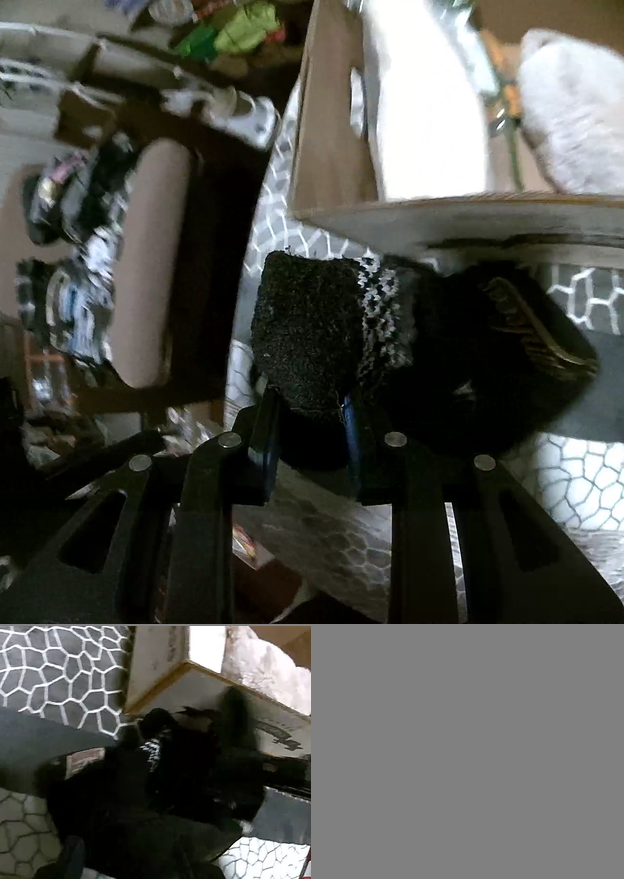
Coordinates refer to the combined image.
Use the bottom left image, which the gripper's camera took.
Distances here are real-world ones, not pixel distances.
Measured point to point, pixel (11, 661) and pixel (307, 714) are 42.0 centimeters apart.
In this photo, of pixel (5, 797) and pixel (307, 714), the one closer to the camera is pixel (5, 797).
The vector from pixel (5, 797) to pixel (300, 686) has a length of 42.4 centimeters.
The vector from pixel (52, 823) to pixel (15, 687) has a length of 16.2 centimeters.
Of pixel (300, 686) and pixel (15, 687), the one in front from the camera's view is pixel (15, 687).
